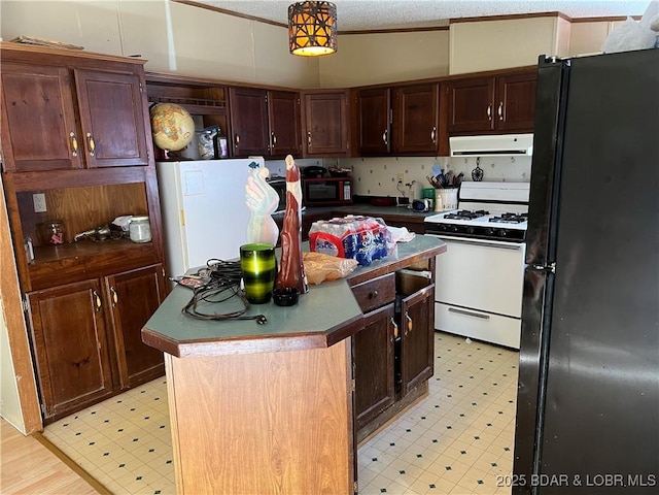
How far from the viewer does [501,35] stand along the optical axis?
146 inches

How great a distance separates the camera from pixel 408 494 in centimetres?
208

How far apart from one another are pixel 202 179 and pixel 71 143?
80 centimetres

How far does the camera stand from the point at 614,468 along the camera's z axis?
129cm

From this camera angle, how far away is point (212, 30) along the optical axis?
3.87m

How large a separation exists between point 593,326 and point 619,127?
1.72 ft

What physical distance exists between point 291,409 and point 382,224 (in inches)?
45.2

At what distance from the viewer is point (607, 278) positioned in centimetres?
123

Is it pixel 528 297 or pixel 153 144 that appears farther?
pixel 153 144

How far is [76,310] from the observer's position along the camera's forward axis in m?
2.76

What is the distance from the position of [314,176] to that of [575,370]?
3.58 metres

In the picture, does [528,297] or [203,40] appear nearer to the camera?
[528,297]

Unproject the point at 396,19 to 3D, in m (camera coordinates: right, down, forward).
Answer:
(0.58, -1.97, 4.03)

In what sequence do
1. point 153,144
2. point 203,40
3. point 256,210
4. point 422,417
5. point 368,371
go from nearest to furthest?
point 256,210 → point 368,371 → point 422,417 → point 153,144 → point 203,40

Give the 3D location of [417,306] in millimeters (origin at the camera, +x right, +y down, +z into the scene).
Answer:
(474, 319, 2518)

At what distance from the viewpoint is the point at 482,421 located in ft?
8.62

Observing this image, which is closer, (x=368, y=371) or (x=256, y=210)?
(x=256, y=210)

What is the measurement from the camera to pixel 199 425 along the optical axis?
155 centimetres

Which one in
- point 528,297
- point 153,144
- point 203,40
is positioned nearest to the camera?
point 528,297

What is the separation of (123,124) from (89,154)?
29 cm

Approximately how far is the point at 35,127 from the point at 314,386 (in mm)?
2094

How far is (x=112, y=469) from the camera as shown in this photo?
2.31 metres

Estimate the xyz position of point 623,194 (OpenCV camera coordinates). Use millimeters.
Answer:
(741, -134, 1179)
